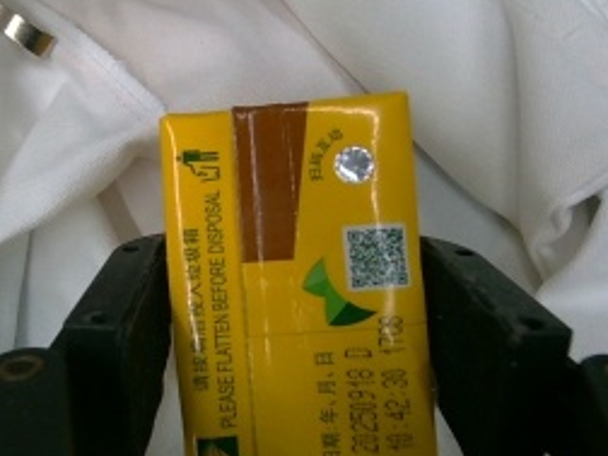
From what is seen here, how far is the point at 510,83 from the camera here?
17.0 cm

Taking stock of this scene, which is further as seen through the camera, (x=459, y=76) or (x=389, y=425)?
(x=459, y=76)

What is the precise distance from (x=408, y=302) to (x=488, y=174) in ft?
0.383

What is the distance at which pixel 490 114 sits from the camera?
174 mm

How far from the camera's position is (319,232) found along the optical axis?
81 millimetres

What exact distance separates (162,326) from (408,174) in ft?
0.152

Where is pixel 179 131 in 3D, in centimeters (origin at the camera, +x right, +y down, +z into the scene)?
(-1.9, -1.5, 8.0)

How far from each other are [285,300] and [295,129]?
0.087ft

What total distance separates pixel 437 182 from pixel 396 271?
128 millimetres

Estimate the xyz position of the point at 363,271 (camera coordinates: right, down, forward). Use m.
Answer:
(0.009, 0.007, 0.082)

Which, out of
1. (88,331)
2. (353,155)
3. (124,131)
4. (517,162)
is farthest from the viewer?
(517,162)

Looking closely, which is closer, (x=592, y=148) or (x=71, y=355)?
(x=71, y=355)

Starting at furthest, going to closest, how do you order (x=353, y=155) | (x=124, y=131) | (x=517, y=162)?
1. (x=517, y=162)
2. (x=124, y=131)
3. (x=353, y=155)

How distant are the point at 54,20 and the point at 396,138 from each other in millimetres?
140

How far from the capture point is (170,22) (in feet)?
0.568

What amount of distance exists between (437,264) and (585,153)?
89 mm

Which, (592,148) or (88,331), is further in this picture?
(592,148)

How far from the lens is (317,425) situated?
0.079m

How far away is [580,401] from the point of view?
0.215 feet

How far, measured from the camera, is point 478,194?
190 mm

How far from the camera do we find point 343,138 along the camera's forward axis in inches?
3.28

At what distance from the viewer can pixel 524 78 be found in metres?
0.162

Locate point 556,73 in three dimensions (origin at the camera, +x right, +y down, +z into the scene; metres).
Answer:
(0.069, -0.043, 0.156)
